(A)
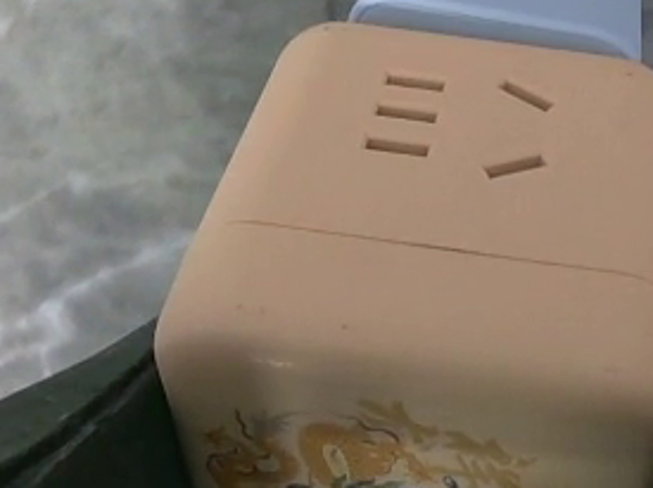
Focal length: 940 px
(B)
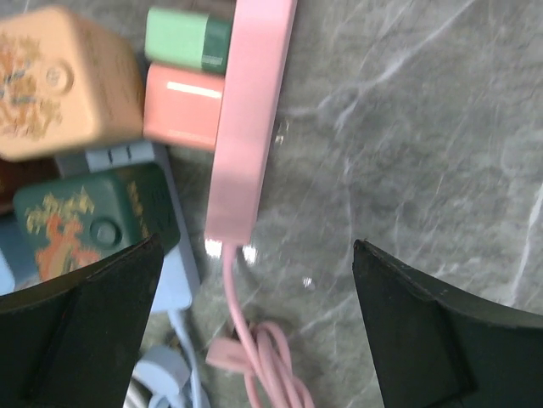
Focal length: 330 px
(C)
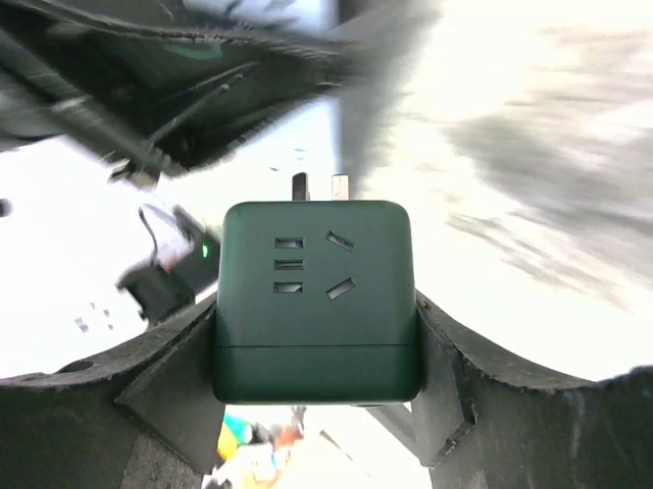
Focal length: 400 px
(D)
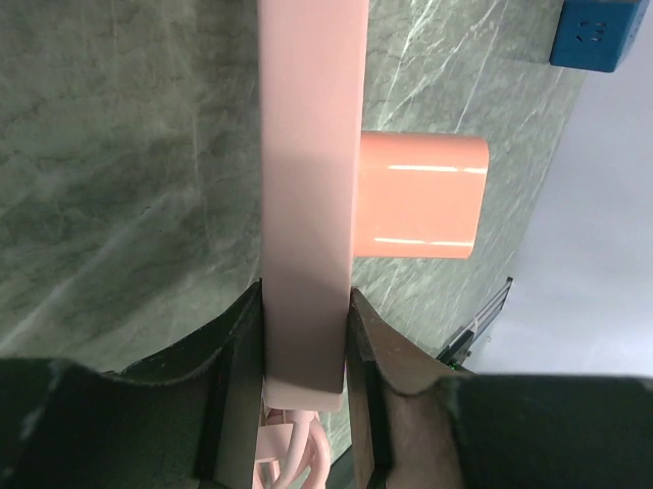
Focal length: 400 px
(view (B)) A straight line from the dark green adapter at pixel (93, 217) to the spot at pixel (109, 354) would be 7.3 cm long.
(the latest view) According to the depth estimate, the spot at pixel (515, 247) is 66.2 cm from the camera.
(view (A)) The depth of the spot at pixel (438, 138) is 11.6 cm.
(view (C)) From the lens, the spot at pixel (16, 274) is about 67.9 cm away.
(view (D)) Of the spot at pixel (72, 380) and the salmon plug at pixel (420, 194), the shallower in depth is the spot at pixel (72, 380).
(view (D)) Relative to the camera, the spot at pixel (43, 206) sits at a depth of 11.0 cm.
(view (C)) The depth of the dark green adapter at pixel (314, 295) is 10.6 cm.
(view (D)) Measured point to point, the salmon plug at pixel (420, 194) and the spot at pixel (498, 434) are 9.8 cm apart.
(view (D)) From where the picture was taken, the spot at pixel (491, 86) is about 31.6 cm away.
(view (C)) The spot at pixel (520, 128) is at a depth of 14.3 cm.
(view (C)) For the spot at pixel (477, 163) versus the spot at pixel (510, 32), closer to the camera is the spot at pixel (510, 32).
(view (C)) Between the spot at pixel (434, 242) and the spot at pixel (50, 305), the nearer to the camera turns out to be the spot at pixel (434, 242).
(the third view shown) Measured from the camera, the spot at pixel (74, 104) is 12.9 cm away.
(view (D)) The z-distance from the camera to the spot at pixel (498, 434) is 3.3 cm.
